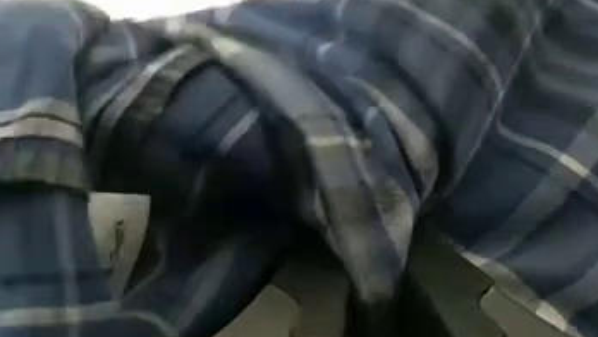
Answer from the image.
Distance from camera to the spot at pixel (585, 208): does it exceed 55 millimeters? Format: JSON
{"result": true}

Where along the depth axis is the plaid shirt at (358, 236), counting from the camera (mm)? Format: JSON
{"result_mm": 83}

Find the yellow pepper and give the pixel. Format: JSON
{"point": null}

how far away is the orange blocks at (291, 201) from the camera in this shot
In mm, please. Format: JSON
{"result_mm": null}

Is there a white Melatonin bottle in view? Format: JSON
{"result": false}

